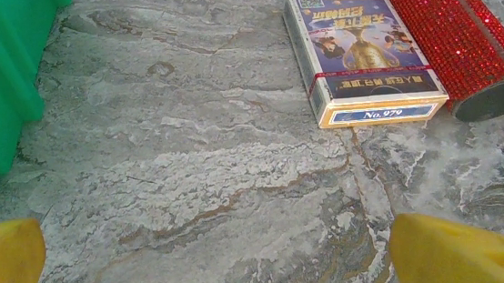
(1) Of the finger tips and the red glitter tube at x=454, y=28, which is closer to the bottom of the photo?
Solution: the finger tips
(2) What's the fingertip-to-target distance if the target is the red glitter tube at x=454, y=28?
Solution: about 0.156m
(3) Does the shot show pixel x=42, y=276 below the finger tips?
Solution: yes
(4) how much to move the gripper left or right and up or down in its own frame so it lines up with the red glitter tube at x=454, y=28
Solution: 0.116m right, then 0.030m up
